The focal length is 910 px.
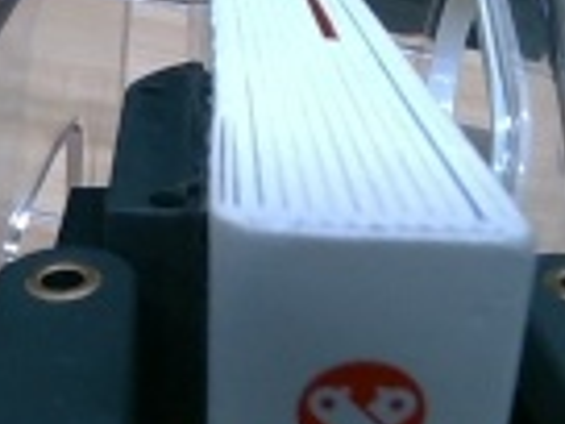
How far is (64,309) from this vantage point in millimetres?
71

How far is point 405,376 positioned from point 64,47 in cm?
12.6

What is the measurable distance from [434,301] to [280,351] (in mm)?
10

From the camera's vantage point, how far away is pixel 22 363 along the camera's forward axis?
2.55 inches

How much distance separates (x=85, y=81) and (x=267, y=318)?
0.485ft

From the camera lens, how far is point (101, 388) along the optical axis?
0.06 m

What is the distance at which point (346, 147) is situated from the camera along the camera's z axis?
0.07 meters

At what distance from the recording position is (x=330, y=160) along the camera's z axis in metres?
0.07

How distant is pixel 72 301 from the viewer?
7.2 cm

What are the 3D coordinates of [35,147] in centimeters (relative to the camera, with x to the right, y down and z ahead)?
(-4.6, -1.2, 16.6)

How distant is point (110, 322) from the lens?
70mm

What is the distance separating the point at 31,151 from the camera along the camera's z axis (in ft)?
0.54

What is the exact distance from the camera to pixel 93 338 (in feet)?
0.22

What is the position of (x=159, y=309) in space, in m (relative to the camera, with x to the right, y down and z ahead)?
(-0.011, 0.009, 0.082)

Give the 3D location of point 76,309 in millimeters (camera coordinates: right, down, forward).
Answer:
(-16, 8, 71)
